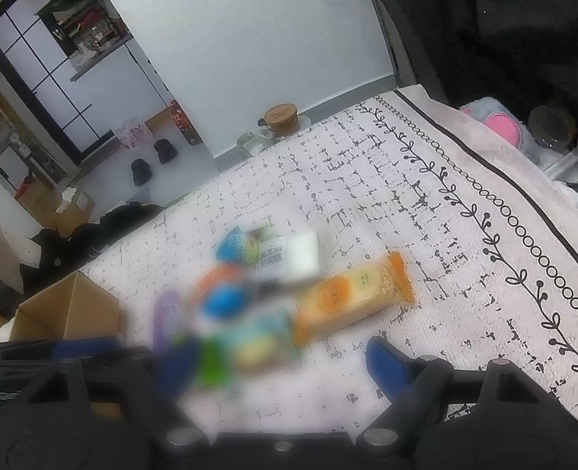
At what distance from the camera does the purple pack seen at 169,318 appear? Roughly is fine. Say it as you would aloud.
Thirty-two centimetres
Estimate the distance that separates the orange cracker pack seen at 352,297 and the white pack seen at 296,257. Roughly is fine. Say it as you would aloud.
Eight centimetres
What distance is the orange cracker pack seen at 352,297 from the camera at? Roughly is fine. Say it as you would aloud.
Twenty-five centimetres
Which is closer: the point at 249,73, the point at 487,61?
The point at 487,61
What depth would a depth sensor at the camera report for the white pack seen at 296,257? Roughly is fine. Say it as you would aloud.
Thirty-one centimetres
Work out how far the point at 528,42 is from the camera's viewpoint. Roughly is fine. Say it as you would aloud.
Twenty-one centimetres
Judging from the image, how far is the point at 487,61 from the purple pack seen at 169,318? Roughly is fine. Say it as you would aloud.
Forty-four centimetres
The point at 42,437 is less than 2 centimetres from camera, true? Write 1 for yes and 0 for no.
0
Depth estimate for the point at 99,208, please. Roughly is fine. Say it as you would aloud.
One hundred eighty-seven centimetres
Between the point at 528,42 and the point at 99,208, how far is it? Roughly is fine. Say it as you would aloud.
Two hundred eighteen centimetres
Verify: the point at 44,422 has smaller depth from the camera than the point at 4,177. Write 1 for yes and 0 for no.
1
